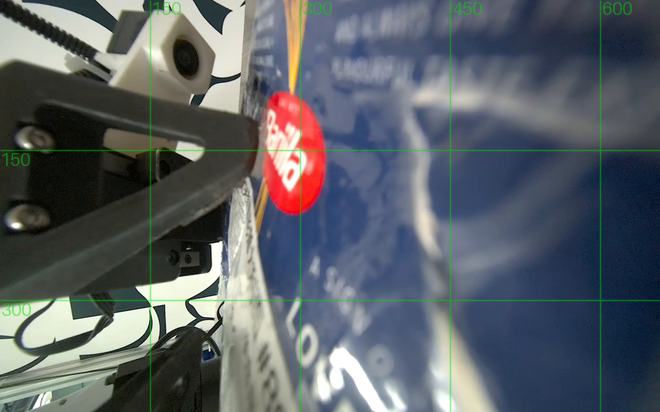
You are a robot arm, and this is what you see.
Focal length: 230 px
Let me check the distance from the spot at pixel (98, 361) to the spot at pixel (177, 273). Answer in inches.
approximately 25.0 in
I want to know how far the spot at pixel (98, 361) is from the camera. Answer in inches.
approximately 20.4 in
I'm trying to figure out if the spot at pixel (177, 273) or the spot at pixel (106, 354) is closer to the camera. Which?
the spot at pixel (177, 273)
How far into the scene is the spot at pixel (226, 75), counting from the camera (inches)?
approximately 17.9 in
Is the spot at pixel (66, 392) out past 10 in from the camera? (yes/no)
yes
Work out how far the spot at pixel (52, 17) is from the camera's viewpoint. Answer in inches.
approximately 13.0 in
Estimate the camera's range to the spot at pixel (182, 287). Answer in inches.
approximately 22.6 in
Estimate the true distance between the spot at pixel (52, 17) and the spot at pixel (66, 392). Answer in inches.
approximately 26.6 in
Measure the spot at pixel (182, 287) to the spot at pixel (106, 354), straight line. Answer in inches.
approximately 8.2 in
